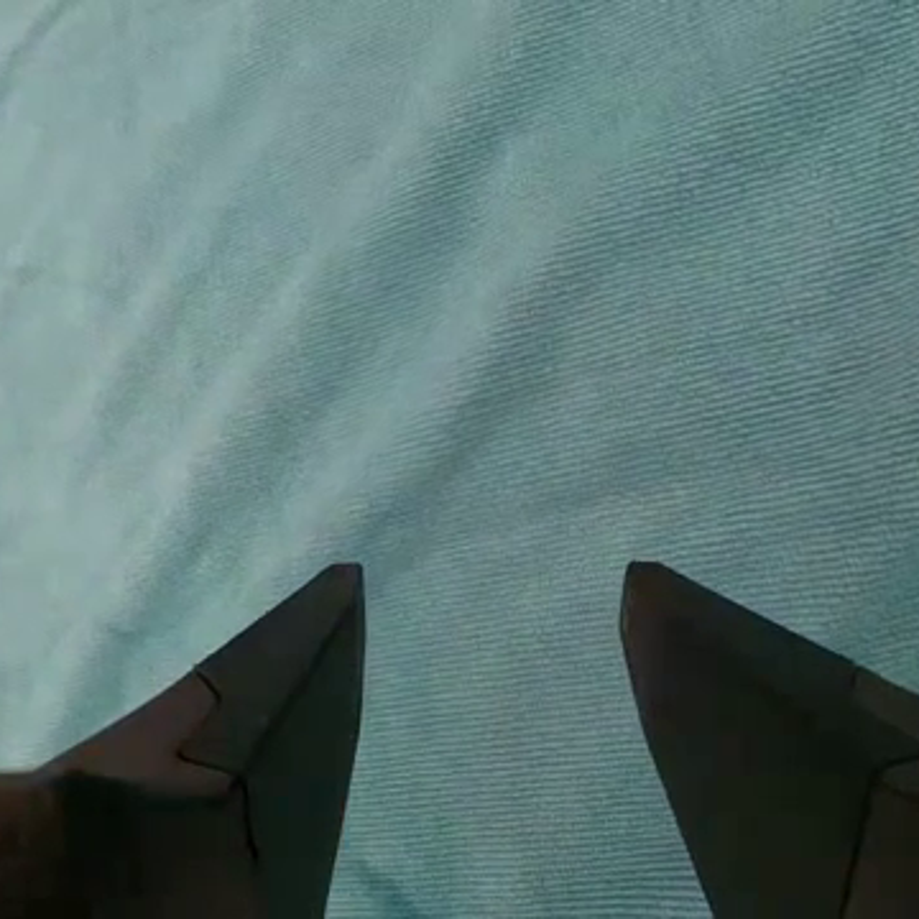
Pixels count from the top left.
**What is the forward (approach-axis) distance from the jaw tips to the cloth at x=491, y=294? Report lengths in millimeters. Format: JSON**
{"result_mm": 61}

